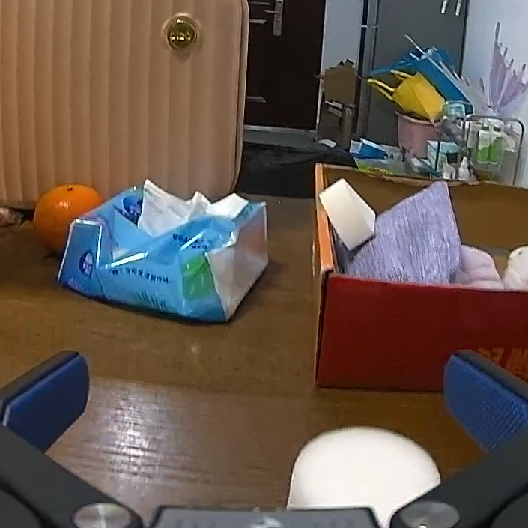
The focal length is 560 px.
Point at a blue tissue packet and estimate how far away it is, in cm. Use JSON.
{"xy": [167, 250], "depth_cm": 36.8}
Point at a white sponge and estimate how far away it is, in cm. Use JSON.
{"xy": [347, 216], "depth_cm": 36.4}
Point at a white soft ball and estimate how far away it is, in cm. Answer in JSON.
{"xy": [362, 467], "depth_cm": 20.3}
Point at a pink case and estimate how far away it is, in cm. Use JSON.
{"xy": [99, 85], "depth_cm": 46.2}
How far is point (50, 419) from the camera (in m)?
0.11
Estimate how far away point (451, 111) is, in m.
2.28
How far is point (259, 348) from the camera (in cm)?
34.0
